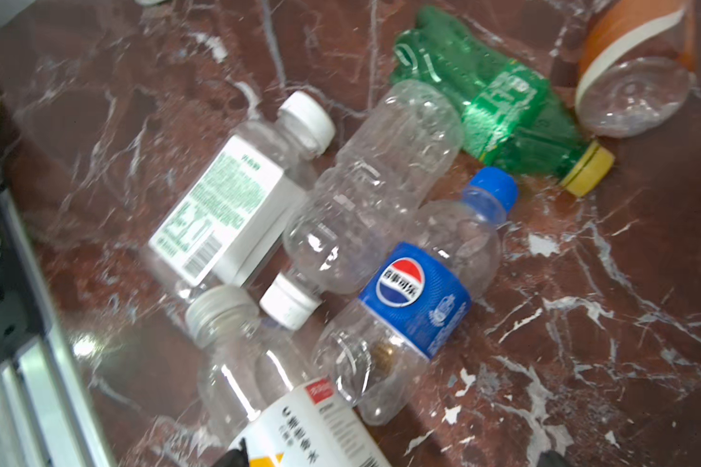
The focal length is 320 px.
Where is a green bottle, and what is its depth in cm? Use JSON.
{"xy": [524, 138], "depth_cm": 20.0}
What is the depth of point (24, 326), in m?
0.264
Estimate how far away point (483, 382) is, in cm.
21.1
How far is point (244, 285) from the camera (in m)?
0.250
